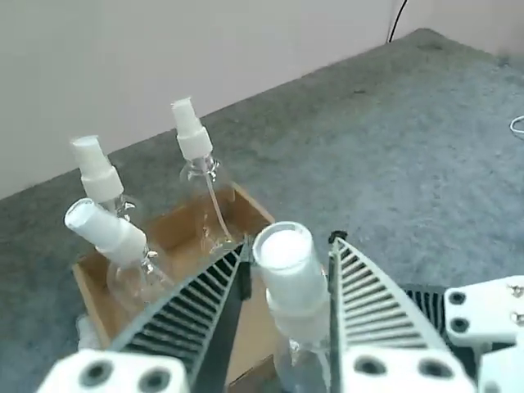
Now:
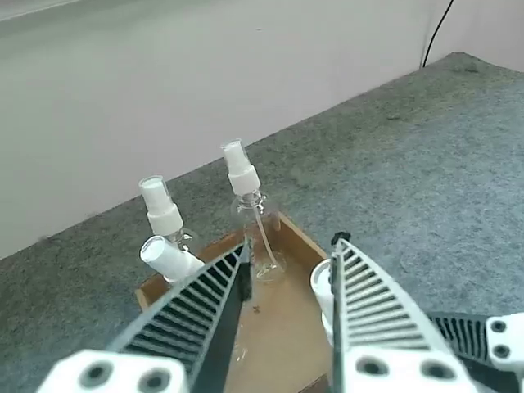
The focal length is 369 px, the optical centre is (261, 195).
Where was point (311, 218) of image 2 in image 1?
[269, 191]
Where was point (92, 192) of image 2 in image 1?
[28, 159]
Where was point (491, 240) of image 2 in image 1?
[448, 215]
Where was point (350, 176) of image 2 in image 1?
[312, 149]
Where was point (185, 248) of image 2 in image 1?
[126, 218]
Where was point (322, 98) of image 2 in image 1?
[285, 68]
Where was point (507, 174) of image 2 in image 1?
[465, 150]
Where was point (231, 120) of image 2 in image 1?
[187, 86]
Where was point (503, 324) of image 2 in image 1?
[463, 295]
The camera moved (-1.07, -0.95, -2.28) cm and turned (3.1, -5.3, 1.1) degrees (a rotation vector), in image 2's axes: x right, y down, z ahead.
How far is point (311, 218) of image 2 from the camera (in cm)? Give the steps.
Match in image 1: (269, 191)
Lens distortion: small
Corrected for the turn = (269, 191) rotated by (-3.1, 5.3, -1.1) degrees = (303, 211)
Shift in x = 303 − 311 = -8 px, too small to triangulate
Depth by eye ≈ 41.8 cm
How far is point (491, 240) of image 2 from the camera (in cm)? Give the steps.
Match in image 1: (448, 215)
Lens distortion: small
Corrected for the turn = (448, 215) rotated by (-3.1, 5.3, -1.1) degrees = (495, 233)
Shift in y = 233 − 240 = -7 px, too small to triangulate
Depth by eye ≈ 35.7 cm
